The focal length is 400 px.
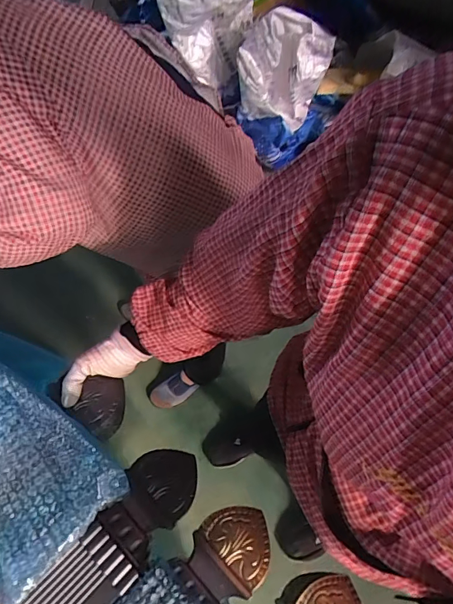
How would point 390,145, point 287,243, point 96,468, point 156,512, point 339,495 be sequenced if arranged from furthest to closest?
point 156,512, point 96,468, point 339,495, point 287,243, point 390,145

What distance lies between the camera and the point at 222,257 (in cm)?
37.8

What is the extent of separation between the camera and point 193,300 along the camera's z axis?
0.446 meters

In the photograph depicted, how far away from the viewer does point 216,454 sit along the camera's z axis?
3.916 ft

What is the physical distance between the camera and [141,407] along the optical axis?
129.2cm

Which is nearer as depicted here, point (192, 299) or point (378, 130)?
point (378, 130)

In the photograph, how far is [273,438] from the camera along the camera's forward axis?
3.843ft

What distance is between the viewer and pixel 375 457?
280mm

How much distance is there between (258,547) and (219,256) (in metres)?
0.345

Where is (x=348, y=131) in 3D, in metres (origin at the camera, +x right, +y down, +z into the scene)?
(0.070, -0.098, 0.230)

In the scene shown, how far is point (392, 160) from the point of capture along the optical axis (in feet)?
0.674

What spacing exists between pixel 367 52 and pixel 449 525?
170.4 cm

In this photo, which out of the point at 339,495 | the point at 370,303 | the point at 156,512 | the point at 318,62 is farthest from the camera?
the point at 318,62

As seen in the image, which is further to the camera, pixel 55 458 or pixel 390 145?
pixel 55 458

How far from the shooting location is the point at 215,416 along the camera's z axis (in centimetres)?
127.3

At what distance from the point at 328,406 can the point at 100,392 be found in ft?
1.131

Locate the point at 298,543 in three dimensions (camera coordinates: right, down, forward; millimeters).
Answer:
(196, 657, 1103)

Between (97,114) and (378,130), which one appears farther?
(97,114)

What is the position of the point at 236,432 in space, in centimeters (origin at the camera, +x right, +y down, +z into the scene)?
(3.0, 39.5, 122.3)

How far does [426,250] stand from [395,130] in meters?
0.065

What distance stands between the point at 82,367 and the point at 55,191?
223 mm

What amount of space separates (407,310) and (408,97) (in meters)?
0.113

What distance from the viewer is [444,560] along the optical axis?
262 mm
